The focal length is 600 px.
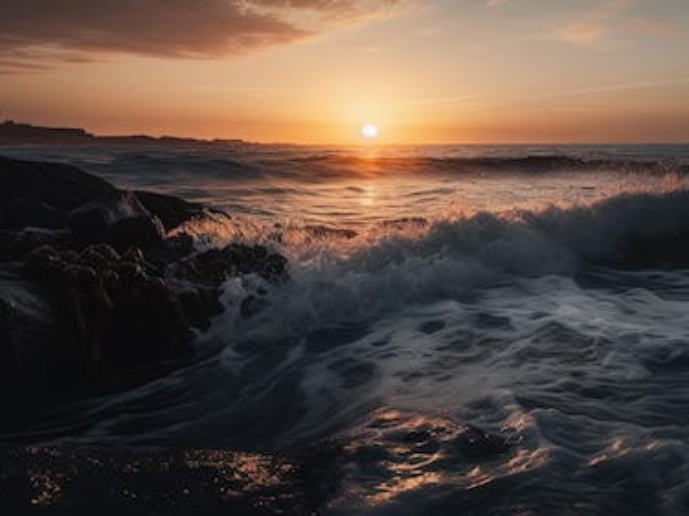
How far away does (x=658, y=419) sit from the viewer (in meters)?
3.69

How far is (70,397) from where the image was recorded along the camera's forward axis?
4.69 metres

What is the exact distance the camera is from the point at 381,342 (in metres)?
5.88

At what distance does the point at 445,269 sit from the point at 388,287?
40.7 inches

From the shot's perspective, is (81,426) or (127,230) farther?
(127,230)

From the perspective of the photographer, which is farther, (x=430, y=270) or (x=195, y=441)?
(x=430, y=270)

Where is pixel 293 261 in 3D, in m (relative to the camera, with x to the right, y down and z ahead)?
(-0.62, 0.04, 7.75)

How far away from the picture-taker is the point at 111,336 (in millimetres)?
5397

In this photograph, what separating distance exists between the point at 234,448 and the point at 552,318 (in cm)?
385

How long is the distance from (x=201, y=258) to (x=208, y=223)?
2.90m

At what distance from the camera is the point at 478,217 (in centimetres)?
933

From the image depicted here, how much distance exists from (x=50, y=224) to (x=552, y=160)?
1315 inches

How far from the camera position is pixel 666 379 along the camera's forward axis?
4.42 m

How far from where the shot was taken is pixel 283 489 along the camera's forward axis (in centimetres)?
315

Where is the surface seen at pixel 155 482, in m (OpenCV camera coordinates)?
(-0.95, 1.15, 3.30)

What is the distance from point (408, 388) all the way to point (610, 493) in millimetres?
1887

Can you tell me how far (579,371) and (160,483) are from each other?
316 centimetres

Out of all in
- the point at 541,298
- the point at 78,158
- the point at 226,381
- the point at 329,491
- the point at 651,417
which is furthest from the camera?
the point at 78,158

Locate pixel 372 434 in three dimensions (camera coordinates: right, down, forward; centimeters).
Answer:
(18, 108, 373)

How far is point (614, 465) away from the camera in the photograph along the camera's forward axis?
10.3 ft

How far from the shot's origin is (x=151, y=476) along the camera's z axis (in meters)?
3.37

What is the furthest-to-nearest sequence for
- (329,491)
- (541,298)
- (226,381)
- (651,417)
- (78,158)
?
(78,158) > (541,298) > (226,381) > (651,417) > (329,491)

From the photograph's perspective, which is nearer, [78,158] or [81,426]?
[81,426]
